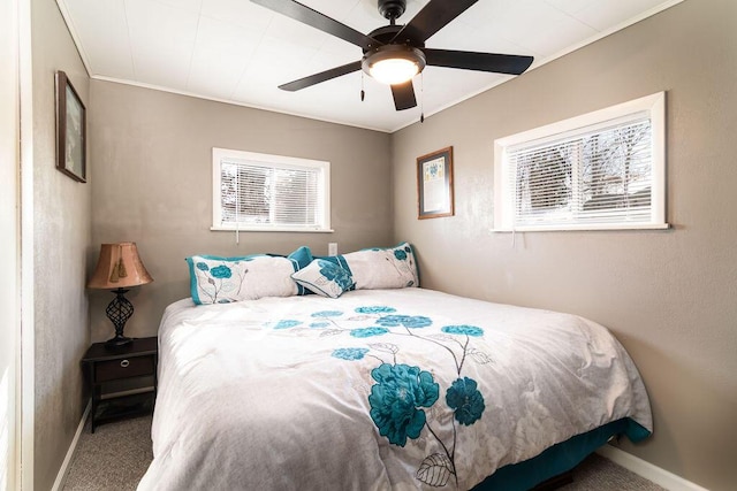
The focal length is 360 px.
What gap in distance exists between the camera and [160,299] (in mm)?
2818

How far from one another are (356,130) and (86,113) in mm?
2241

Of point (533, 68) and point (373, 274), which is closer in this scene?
point (533, 68)

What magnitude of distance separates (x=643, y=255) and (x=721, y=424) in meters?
0.84

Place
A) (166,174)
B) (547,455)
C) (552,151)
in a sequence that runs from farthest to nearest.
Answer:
1. (166,174)
2. (552,151)
3. (547,455)

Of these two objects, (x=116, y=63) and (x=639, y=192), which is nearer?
(x=639, y=192)

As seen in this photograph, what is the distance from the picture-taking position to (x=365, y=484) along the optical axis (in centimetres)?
101

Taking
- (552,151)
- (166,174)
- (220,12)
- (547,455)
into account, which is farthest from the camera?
(166,174)

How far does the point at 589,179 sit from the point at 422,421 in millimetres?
1853

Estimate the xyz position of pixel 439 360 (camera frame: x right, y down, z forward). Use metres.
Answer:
(0.27, 0.44, 1.37)

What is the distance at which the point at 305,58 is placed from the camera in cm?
235

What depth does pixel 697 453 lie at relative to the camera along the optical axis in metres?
1.74

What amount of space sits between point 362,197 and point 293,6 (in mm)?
2464

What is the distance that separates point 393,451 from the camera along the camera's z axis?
1099 millimetres

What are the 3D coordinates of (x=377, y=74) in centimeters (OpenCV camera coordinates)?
(4, -84, 175)

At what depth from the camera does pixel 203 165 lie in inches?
117

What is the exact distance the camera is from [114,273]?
2.36 metres

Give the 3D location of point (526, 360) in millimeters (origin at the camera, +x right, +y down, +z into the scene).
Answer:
(677, 492, 1521)

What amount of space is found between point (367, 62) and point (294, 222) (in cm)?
201

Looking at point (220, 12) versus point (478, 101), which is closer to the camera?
point (220, 12)

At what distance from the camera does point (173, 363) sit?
1.51m

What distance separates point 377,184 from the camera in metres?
3.86

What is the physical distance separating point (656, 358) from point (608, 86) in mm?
1522
